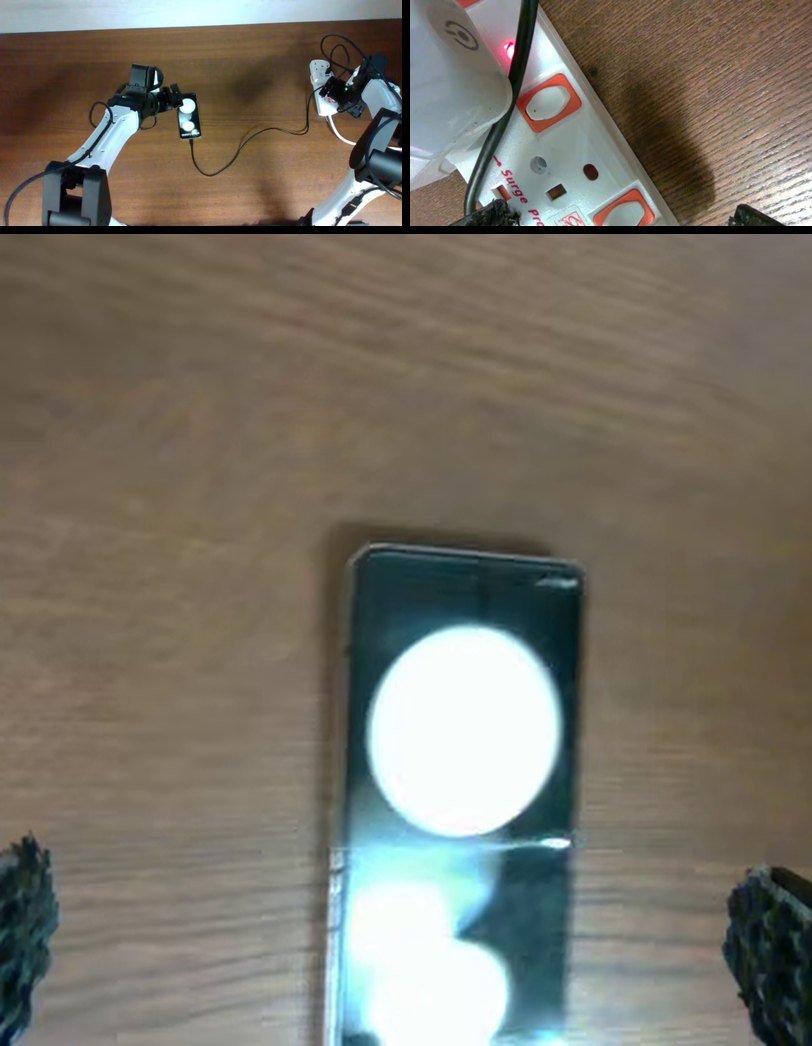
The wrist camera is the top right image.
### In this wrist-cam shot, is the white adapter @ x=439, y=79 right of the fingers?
Nope

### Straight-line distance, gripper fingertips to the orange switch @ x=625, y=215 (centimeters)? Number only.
0.3

